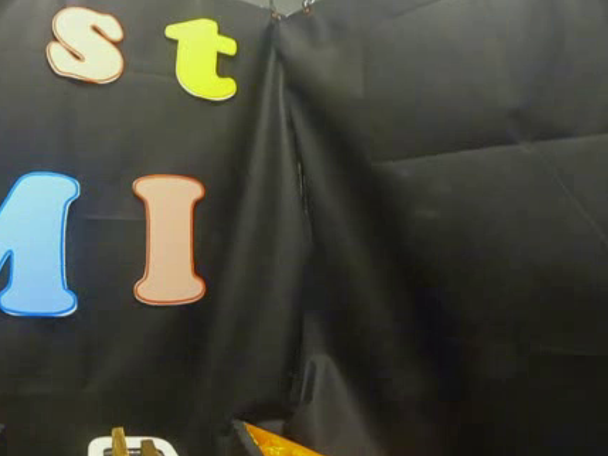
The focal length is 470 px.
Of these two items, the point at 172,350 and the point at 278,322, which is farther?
the point at 278,322

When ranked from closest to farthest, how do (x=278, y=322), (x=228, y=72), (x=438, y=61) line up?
(x=438, y=61) → (x=278, y=322) → (x=228, y=72)

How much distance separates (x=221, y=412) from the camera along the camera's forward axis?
93.6 centimetres

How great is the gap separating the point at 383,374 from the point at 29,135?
88.6cm

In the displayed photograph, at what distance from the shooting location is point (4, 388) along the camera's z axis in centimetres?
65.6

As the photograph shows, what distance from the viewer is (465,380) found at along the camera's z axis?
737 millimetres

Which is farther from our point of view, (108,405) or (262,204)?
(262,204)

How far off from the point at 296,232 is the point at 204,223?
0.214m

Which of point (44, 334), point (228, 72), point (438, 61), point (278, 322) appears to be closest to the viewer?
point (44, 334)

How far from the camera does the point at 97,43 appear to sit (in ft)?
2.950

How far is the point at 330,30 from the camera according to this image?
1100 mm

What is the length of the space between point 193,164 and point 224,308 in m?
0.366

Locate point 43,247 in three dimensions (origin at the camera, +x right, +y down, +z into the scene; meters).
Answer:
(-0.481, 0.040, 0.745)

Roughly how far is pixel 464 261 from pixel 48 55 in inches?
37.73

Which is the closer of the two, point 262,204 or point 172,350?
point 172,350

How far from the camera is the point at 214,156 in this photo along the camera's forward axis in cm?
102.4

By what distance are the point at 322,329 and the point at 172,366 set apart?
1.105 feet

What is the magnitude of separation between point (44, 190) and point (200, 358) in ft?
1.724

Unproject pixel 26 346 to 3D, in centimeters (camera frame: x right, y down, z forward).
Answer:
(-49.7, 25.6, 69.7)

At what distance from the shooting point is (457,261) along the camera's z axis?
0.790 meters

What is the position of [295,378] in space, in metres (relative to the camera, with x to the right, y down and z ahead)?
(0.000, 0.379, 0.983)

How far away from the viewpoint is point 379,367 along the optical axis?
865 mm

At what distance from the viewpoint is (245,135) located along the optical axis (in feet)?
3.562
